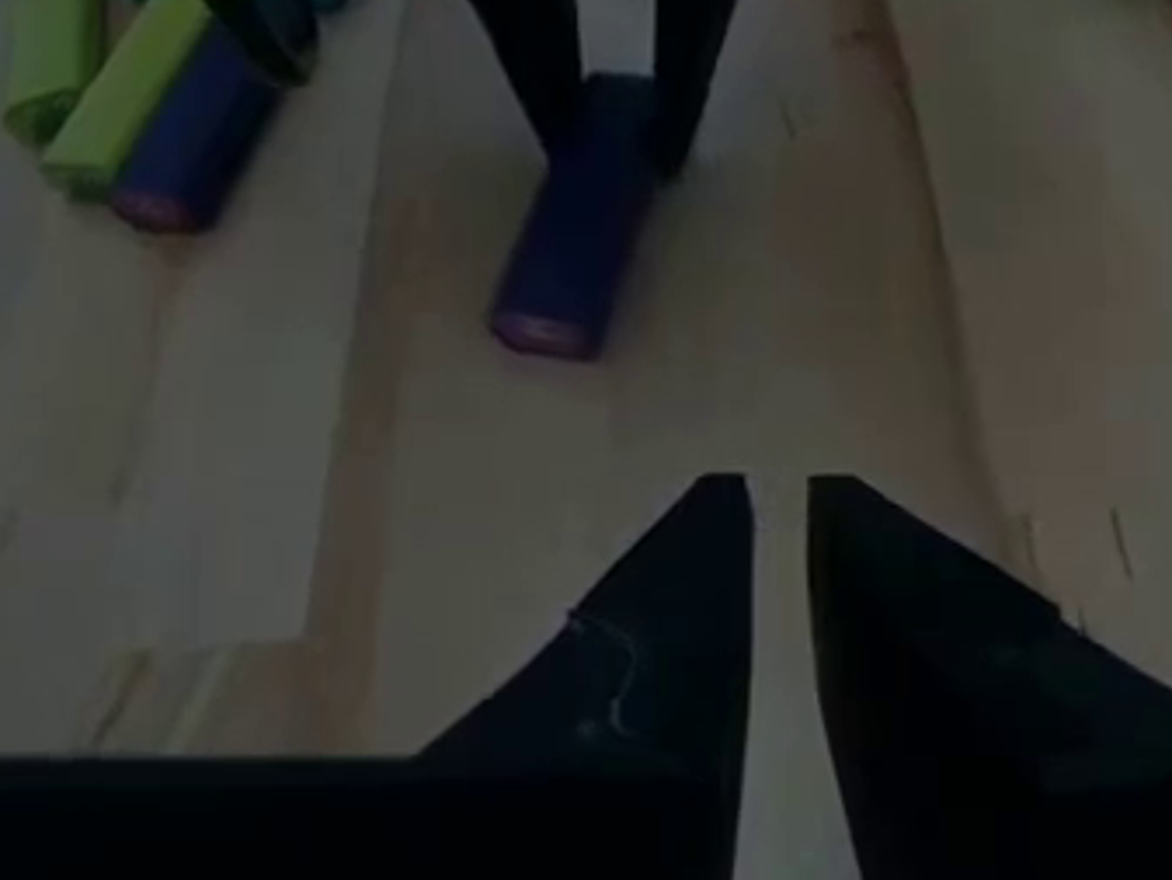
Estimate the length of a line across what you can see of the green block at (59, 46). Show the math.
Physical size ≈ 2.7 cm
Edge pixels: (12, 43), (103, 50)
Size in the image = sqrt((103 - 12)^2 + (50 - 43)^2) = 91 px
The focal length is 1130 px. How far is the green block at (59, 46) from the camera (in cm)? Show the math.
Depth = focal length * physical size / size in the image = 1130 * 2.7 / 91 = 33.5 cm
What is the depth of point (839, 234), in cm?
25.9
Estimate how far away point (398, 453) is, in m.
0.240
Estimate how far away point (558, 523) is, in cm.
22.6
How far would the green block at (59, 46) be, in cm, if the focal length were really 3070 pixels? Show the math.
Depth = focal length * physical size / size in the image = 3070 * 2.7 / 91 = 91.1 cm
